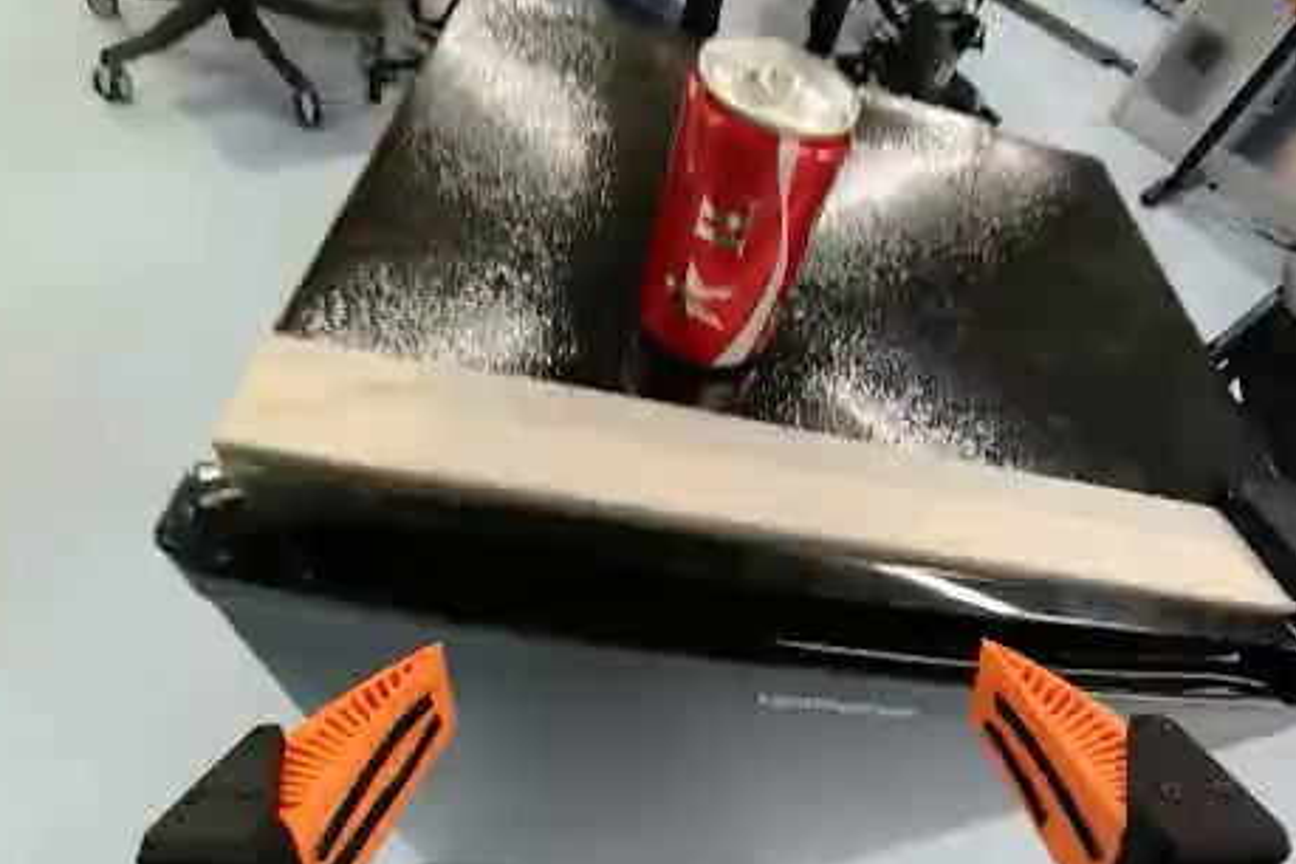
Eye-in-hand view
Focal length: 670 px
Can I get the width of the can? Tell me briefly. Around 5.6 cm, I'd say.
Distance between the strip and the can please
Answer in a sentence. I get 8.7 cm.
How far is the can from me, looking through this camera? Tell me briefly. Depth: 23.0 cm.
